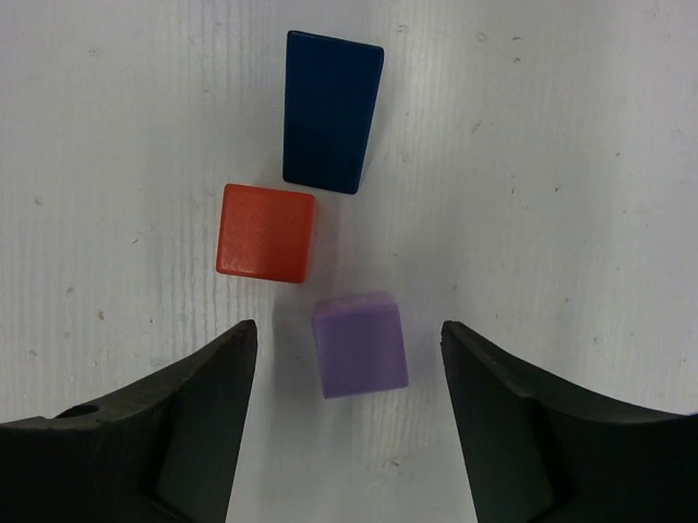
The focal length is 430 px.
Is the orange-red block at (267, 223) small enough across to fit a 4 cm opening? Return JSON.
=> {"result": true}
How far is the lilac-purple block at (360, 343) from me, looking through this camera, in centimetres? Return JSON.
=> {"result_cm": 13.9}
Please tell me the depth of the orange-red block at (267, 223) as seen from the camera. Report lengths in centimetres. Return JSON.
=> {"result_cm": 13.4}
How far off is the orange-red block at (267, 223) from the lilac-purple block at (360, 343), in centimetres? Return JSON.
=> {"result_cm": 4.8}
